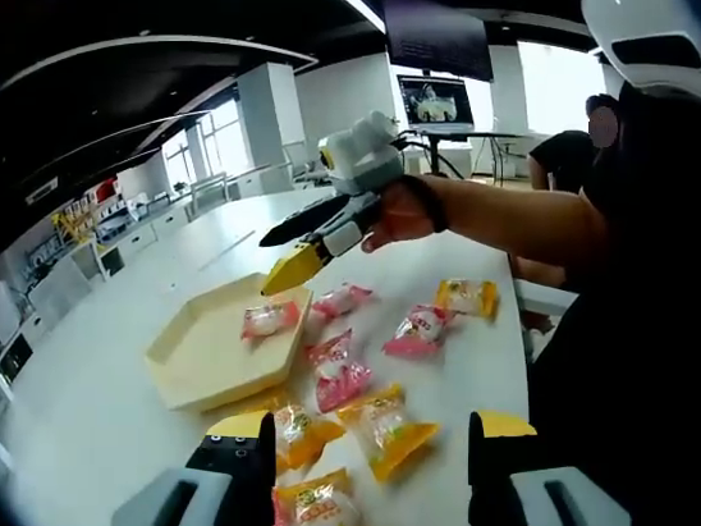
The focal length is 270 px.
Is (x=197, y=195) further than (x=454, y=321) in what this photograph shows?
Yes

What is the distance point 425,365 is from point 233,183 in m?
2.997

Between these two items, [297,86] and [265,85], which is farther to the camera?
[297,86]

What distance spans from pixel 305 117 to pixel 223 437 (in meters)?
5.100

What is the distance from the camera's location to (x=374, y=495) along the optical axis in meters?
0.119

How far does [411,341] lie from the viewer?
0.215m

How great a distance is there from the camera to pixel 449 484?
0.115 m

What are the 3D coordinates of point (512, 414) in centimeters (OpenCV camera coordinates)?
(11.5, 10.7, 14.6)

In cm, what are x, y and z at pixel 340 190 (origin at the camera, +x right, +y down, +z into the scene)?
(-1.1, -7.9, 28.7)

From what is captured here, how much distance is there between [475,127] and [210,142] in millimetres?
5723

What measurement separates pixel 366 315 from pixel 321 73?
197.28 inches

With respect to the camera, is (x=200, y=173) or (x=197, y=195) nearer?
(x=197, y=195)

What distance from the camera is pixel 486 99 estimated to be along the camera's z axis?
10.670ft

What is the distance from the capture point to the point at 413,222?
29.2 centimetres

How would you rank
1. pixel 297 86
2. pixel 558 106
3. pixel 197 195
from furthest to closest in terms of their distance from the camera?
pixel 297 86
pixel 558 106
pixel 197 195

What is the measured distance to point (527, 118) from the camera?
3087 mm

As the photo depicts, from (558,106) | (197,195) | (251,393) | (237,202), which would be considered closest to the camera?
(251,393)

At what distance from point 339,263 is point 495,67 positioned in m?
4.561

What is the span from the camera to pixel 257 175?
3051 mm

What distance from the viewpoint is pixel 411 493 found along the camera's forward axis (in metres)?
0.117

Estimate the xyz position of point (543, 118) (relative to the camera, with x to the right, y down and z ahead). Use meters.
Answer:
(2.871, -2.331, 2.951)

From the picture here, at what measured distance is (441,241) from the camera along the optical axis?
0.417m

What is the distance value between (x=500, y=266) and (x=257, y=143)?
4.450 m
